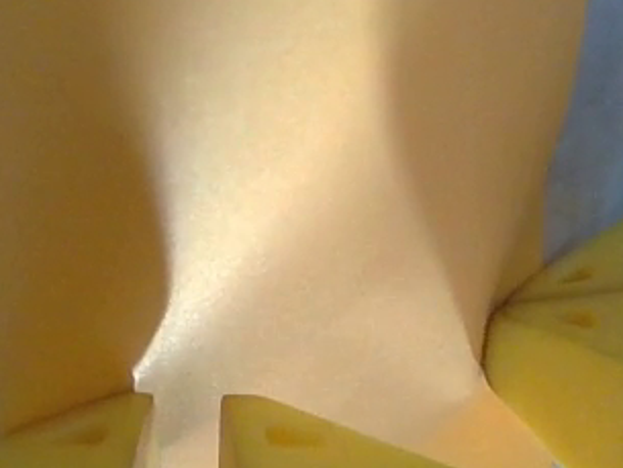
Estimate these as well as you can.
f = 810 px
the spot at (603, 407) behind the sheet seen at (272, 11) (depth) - 1.6 in
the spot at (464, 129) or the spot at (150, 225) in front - The spot at (150, 225)
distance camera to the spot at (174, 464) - 4.0 in
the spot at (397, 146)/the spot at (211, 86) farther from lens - The spot at (397, 146)
